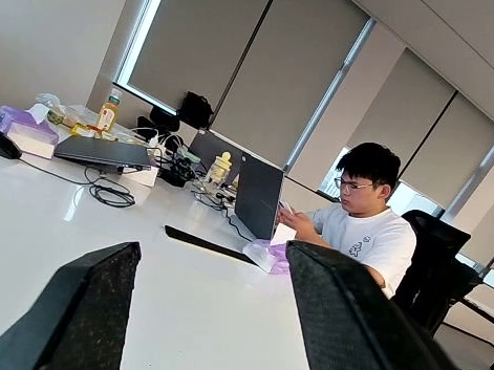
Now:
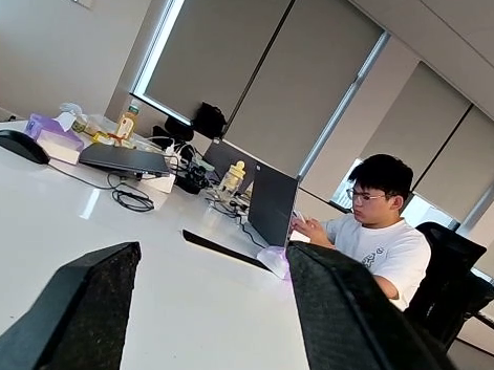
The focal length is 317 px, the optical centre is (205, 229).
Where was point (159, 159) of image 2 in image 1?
[142, 152]
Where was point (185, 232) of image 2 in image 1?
[167, 227]
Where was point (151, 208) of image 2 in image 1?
[132, 203]
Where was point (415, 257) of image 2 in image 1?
[401, 245]
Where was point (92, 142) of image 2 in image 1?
[71, 134]
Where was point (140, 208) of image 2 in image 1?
[119, 203]
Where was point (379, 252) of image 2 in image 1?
[365, 240]
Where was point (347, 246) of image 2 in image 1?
[334, 236]
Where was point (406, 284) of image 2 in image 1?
[392, 272]
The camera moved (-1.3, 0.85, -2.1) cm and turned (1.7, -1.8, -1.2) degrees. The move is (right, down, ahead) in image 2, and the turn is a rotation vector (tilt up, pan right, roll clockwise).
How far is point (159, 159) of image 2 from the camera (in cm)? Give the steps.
Match in image 1: (142, 152)
Lens distortion: small
Corrected for the turn = (142, 152) rotated by (-1.7, 1.8, 1.2) degrees = (154, 161)
Disparity in x = 154 - 159 = -5 px, too small to triangulate
Depth ≈ 97.0 cm
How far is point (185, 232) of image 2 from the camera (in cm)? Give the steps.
Match in image 1: (167, 227)
Lens distortion: small
Corrected for the turn = (167, 227) rotated by (-1.7, 1.8, 1.2) degrees = (177, 236)
Disparity in x = 177 - 185 = -8 px, too small to triangulate
Depth ≈ 68.9 cm
